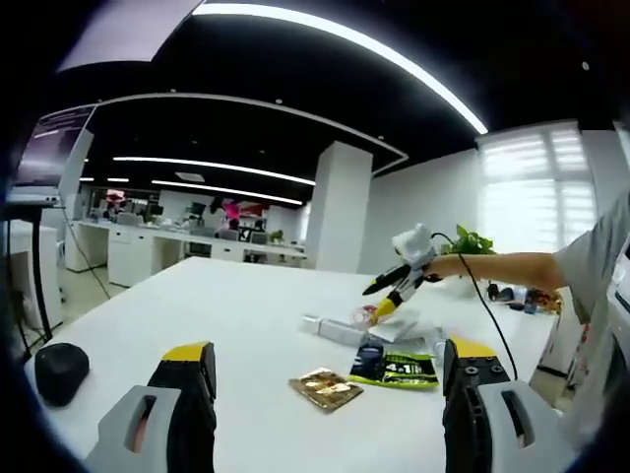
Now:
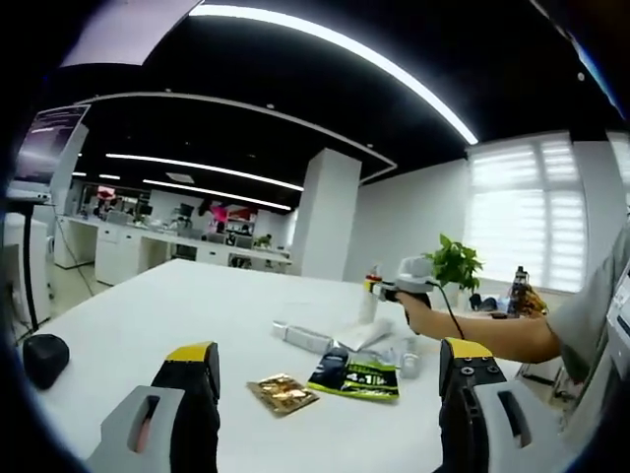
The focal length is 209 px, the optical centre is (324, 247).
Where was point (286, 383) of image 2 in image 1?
[329, 378]
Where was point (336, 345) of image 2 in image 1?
[369, 337]
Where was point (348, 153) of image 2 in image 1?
[359, 145]
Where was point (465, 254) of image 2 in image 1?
[481, 245]
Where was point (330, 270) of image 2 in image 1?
[345, 263]
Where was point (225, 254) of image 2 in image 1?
[240, 251]
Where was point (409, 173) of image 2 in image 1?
[420, 165]
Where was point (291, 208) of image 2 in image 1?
[303, 202]
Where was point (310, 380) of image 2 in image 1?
[351, 373]
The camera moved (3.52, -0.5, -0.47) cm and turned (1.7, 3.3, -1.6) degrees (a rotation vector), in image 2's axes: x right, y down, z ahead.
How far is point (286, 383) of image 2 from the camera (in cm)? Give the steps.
Match in image 1: (329, 378)
Lens distortion: too large to triangulate
Depth: about 21.7 cm
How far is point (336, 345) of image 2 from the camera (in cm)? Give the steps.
Match in image 1: (369, 337)
Lens distortion: too large to triangulate
Depth: about 35.7 cm
